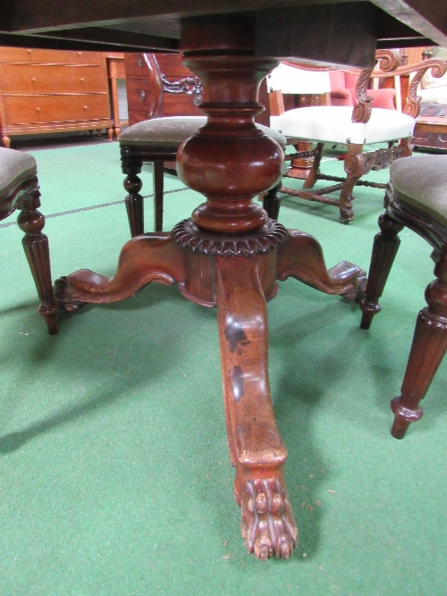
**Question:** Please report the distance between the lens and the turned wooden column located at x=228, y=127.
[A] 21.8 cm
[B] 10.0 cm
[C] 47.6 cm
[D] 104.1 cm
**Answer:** D

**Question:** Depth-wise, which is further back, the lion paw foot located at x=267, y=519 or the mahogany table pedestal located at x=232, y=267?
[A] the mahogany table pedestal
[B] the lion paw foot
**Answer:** A

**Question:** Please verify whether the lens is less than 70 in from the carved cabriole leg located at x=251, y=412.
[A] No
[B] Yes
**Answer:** B

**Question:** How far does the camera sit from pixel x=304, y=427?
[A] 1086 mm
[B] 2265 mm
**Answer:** A

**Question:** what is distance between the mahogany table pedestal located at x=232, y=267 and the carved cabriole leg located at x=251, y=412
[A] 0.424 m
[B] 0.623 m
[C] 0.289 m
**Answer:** C

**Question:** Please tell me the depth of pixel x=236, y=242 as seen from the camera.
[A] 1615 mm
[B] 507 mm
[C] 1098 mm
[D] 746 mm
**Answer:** C

